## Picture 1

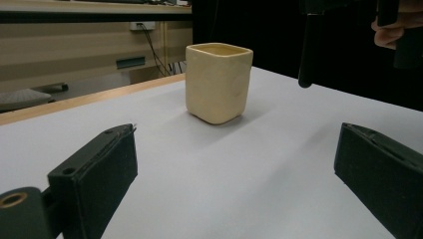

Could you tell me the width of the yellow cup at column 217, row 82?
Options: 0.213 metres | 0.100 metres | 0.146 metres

0.100 metres

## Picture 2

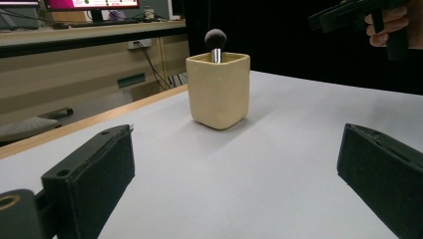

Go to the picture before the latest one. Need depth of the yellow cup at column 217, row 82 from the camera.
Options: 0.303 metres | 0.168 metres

0.303 metres

